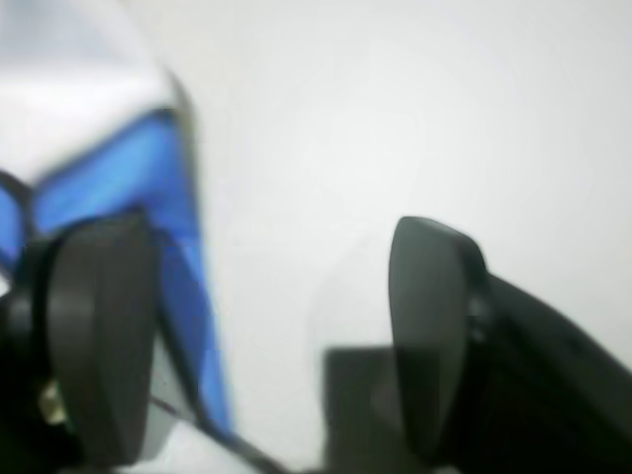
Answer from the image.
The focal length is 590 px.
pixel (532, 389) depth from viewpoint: 2.8 inches
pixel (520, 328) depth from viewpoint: 3.1 inches
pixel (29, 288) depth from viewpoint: 3.1 inches
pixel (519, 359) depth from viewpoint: 2.9 inches
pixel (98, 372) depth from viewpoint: 3.2 inches
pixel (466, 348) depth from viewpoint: 3.2 inches
